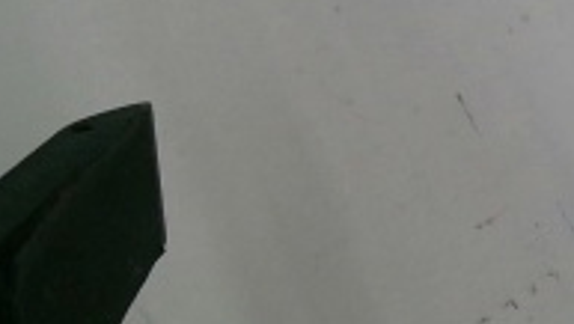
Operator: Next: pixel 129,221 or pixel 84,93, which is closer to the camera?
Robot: Pixel 129,221
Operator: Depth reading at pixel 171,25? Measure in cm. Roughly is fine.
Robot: 23 cm
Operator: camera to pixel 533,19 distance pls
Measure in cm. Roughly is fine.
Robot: 23 cm
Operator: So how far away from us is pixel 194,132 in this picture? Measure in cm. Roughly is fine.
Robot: 22 cm
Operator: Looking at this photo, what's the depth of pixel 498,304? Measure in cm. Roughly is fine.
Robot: 21 cm
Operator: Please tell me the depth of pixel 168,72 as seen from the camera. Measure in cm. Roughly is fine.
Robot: 22 cm
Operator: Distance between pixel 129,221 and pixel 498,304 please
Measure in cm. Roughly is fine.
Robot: 15 cm
